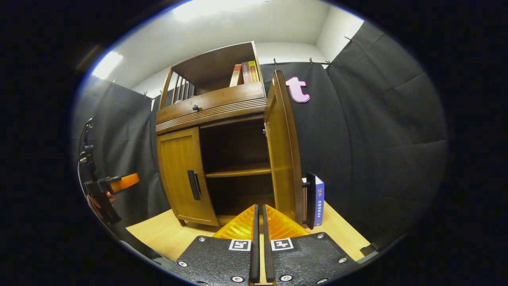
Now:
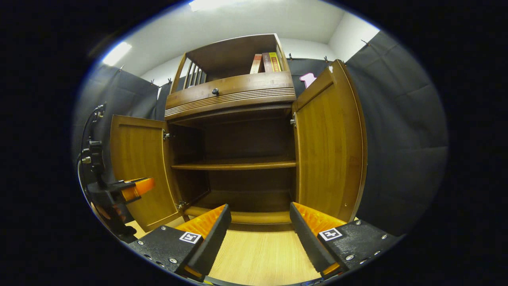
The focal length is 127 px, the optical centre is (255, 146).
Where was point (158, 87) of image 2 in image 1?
[152, 99]
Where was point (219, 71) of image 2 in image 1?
[206, 82]
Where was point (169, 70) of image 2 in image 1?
[162, 81]
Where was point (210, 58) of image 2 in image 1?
[194, 70]
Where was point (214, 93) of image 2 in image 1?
[195, 109]
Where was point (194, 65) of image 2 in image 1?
[181, 78]
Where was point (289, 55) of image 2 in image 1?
[274, 60]
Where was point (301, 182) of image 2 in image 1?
[275, 187]
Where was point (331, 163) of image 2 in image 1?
[283, 172]
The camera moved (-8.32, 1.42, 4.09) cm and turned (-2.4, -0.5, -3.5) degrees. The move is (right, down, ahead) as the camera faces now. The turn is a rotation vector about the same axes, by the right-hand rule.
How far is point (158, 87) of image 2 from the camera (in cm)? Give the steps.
Match in image 1: (152, 99)
Lens distortion: too large to triangulate
Depth ≈ 111.3 cm
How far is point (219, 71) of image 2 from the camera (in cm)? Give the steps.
Match in image 1: (206, 82)
Lens distortion: too large to triangulate
Depth ≈ 85.8 cm
